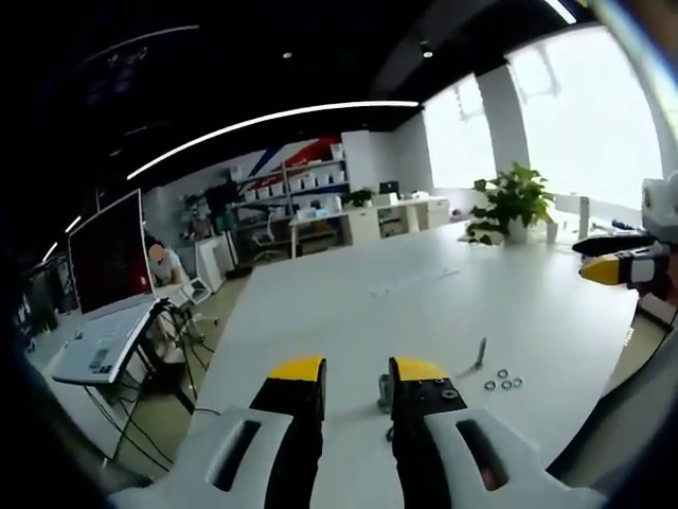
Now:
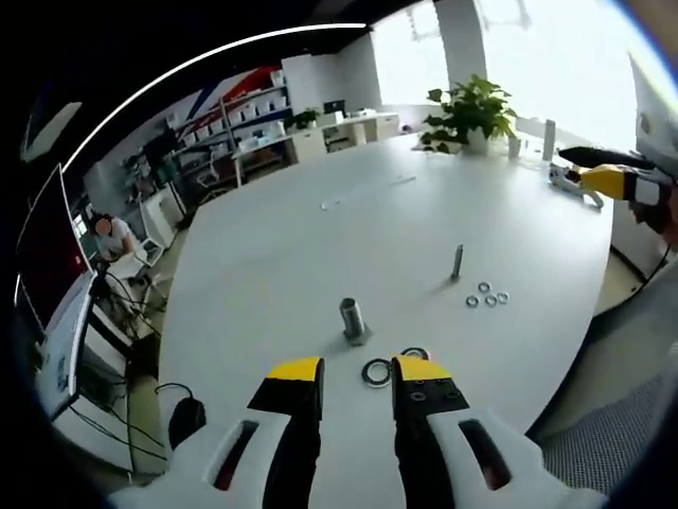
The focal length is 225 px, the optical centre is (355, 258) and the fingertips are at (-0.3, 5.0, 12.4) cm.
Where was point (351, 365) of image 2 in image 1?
[380, 428]
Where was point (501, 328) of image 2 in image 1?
[512, 407]
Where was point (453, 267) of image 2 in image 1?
[477, 357]
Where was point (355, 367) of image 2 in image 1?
[383, 429]
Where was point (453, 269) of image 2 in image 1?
[477, 358]
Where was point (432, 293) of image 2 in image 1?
[457, 377]
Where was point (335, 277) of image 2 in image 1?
[375, 356]
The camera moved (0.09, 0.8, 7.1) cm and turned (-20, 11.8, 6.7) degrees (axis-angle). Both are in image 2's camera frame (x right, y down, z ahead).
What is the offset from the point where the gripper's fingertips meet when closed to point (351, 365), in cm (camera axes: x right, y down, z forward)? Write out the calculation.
In image 1: (380, 428)
Lens distortion: too large to triangulate
Estimated depth ≈ 24.4 cm
Right of the camera ≈ -0.5 cm
Down from the camera ≈ 12.6 cm
Offset = (right, down, depth) − fingertips = (-0.5, 12.6, 24.4) − (-0.3, 5.0, 12.4) = (-0.2, 7.6, 12.0) cm
Would closing now pinch that exact spot? no
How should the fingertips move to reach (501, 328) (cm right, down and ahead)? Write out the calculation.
In image 1: (512, 407)
Lens distortion: too large to triangulate
Estimated depth ≈ 23.7 cm
Right of the camera ≈ 19.0 cm
Down from the camera ≈ 9.1 cm
Offset = (right, down, depth) − fingertips = (19.0, 9.1, 23.7) − (-0.3, 5.0, 12.4) = (19.3, 4.1, 11.3) cm
Would closing now pinch that exact spot? no
